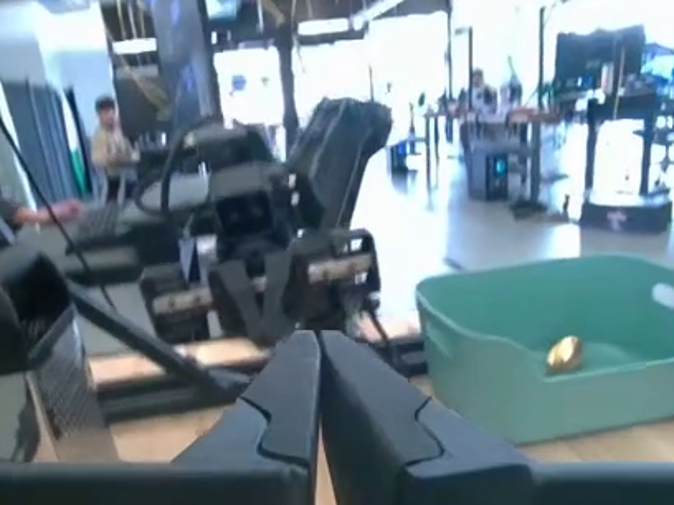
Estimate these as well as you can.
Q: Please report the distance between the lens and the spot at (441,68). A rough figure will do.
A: 5.2 m
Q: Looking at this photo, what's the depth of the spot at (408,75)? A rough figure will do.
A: 5.2 m
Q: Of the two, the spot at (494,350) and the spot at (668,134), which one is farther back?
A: the spot at (668,134)
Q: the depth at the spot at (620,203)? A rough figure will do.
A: 4.1 m
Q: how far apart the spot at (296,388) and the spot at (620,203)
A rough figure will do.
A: 4.5 m
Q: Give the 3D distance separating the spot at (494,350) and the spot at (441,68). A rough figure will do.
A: 5.1 m
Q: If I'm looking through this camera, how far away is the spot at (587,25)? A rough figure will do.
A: 4.3 m
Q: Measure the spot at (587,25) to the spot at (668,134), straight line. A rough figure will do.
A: 1.1 m
